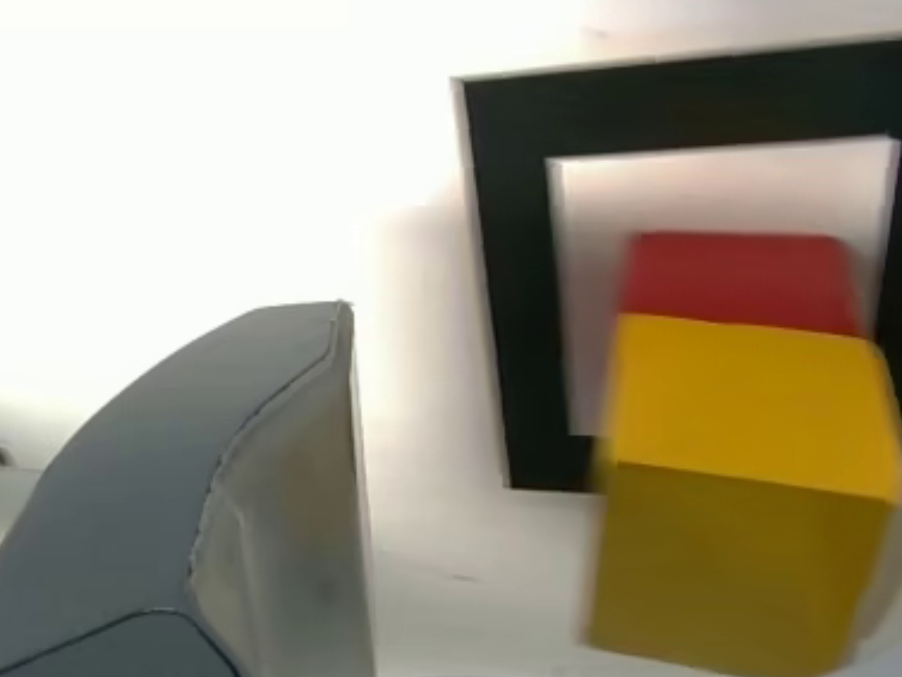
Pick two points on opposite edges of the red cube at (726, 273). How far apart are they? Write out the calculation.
Actual size ≈ 4.1 cm
Edges: (622, 263), (855, 287)
Size in the image = √((855 − 622)² + (287 − 263)²) = 234 px
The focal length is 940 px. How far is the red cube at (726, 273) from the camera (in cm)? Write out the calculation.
Depth = focal length × actual size / size in the image = 940 × 4.1 / 234 = 16.5 cm
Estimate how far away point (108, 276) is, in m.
0.243
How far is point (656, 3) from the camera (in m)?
0.167
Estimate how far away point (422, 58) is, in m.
0.186
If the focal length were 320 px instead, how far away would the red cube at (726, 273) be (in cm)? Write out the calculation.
Depth = focal length × actual size / size in the image = 320 × 4.1 / 234 = 5.6 cm
